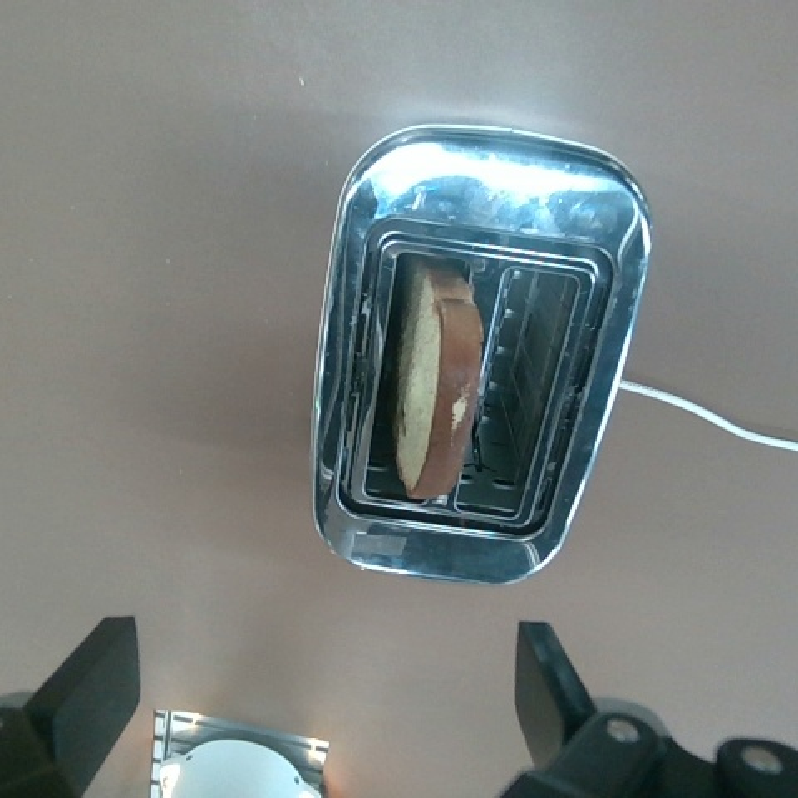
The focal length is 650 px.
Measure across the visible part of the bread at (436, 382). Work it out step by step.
True size ≈ 11.3 cm
Edges: (431, 497), (443, 264)
Apparent size = sqrt((443 - 431)^2 + (497 - 264)^2) = 233 px
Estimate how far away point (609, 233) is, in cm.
29.5
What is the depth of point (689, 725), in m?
0.66
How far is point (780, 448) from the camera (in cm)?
53.2
